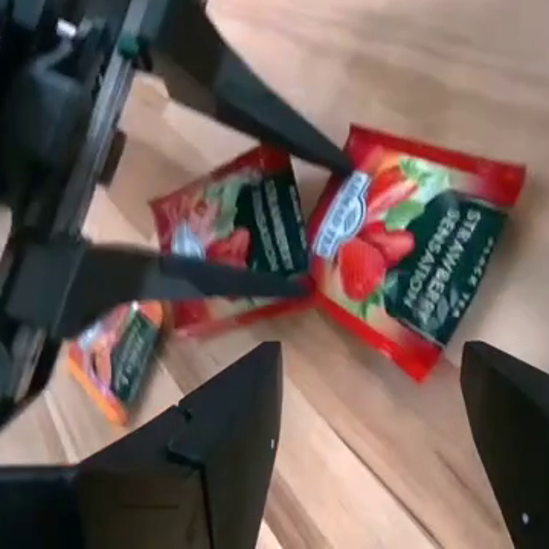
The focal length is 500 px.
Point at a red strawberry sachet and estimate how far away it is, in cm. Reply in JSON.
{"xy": [407, 220], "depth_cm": 15.7}
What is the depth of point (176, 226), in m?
0.223
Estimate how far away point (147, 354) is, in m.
0.227
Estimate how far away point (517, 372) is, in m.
0.087
